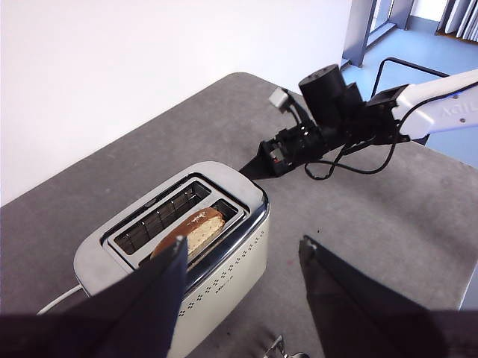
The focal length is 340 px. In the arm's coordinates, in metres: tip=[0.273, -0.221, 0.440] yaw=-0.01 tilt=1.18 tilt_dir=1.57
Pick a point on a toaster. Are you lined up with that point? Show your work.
Toaster: pixel (225, 261)
Spot straight below the gripper: below the picture
Error right in the picture ≈ -0.034 m
Error up in the picture ≈ 0.161 m
Picture right, in the arm's axes = (cos(yaw), sin(yaw)) = (cos(-0.01), sin(-0.01)) = (1.000, -0.010)
Picture up, in the arm's axes = (-sin(yaw), cos(yaw)) = (0.010, 1.000)
Move = error right · picture right + error up · picture up = -0.034 · (1.000, -0.010) + 0.161 · (0.010, 1.000) = (-0.032, 0.161) m
Target = tip + move = (0.273, -0.221) + (-0.032, 0.161) = (0.241, -0.060) m
Distance to move = √((-0.032)² + 0.161²) = 0.164 m
Lined up (within 0.02 m)? 0.164 ≥ 0.02, so no
